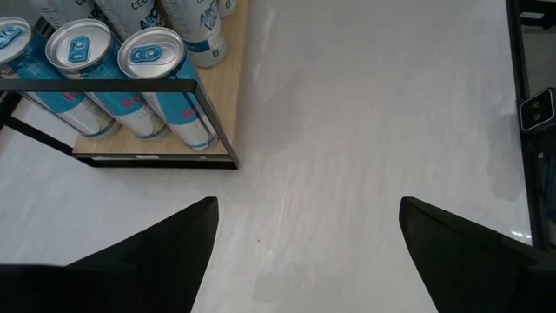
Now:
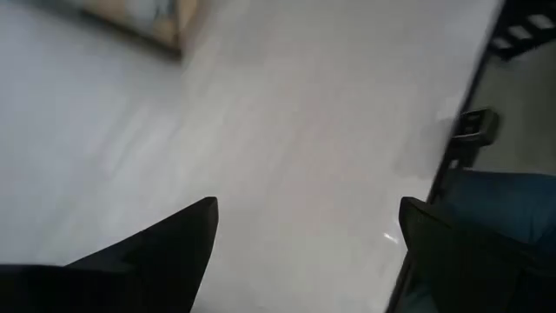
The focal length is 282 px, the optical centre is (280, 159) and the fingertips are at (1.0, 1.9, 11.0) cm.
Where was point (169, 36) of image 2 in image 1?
[225, 151]
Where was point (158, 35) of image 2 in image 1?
[216, 153]
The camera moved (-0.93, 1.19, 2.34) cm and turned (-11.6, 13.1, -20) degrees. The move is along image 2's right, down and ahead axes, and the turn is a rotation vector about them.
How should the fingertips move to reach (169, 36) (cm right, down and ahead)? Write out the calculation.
Same point in image 1: (225, 151)
Lens distortion: small
With the camera's turn undone = (225, 151) rotated by (11.6, -13.1, 20) degrees = (169, 58)
Disparity in y = 58 - 36 = 22 px
Pixels from centre = 58 - 159 = -101 px
Depth = (focal length × move down - pixels from centre × move ahead) / disparity = (282 × 1.19 - (-101) × 2.34) / 22 = (335.58 - (-236.34)) / 22 = 571.92 / 22 = 26.0 cm
Right of the camera = (x - centre x) × depth / focal length = (169 - 280) × 26.0 / 282 = -10.2 cm
Down from the camera = (y - centre y) × depth / focal length = (36 - 159) × 26.0 / 282 = -11.3 cm
Offset = (right, down, depth) - fingertips = (-10.2, -11.3, 26.0) - (1.0, 1.9, 11.0) = (-11.2, -13.2, 15.0) cm
Is that point where the fingertips would close? no
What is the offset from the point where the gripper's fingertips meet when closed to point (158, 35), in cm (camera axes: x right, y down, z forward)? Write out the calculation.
Same point in image 1: (216, 153)
Lens distortion: small
With the camera's turn undone = (216, 153) rotated by (11.6, -13.1, 20) degrees = (158, 56)
Disparity in y = 56 - 35 = 21 px
Pixels from centre = 56 - 159 = -103 px
Depth = (focal length × move down - pixels from centre × move ahead) / disparity = (282 × 1.19 - (-103) × 2.34) / 21 = (335.58 - (-241.02)) / 21 = 576.6 / 21 = 27.5 cm
Right of the camera = (x - centre x) × depth / focal length = (158 - 280) × 27.5 / 282 = -11.9 cm
Down from the camera = (y - centre y) × depth / focal length = (35 - 159) × 27.5 / 282 = -12.1 cm
Offset = (right, down, depth) - fingertips = (-11.9, -12.1, 27.5) - (1.0, 1.9, 11.0) = (-12.9, -14.0, 16.5) cm
Is that point where the fingertips would close? no
